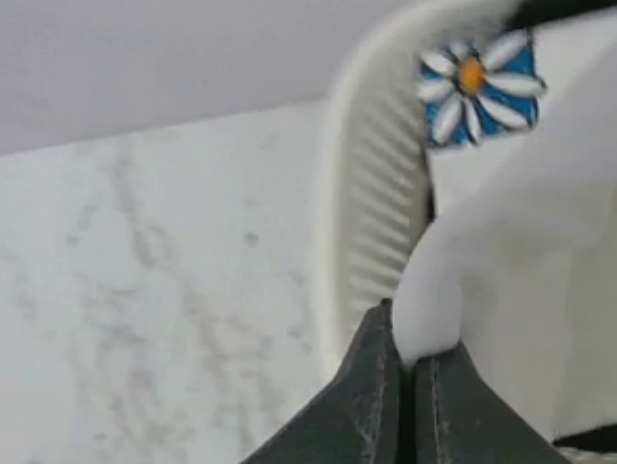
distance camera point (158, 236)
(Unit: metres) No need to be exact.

0.56

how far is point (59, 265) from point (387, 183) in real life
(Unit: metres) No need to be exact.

0.27

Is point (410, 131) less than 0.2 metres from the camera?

No.

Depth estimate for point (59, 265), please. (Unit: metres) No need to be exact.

0.59

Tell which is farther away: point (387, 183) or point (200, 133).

point (200, 133)

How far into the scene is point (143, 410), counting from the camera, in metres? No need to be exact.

0.53

